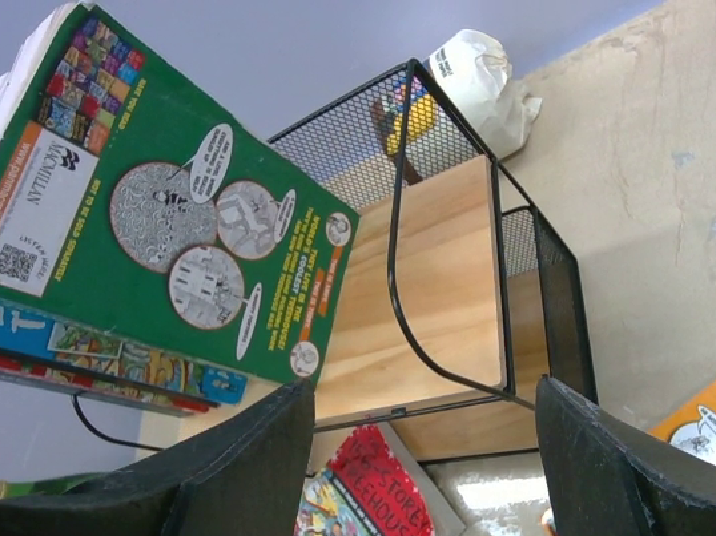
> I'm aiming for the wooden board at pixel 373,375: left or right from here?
Left
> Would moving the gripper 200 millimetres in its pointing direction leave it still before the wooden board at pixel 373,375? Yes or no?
No
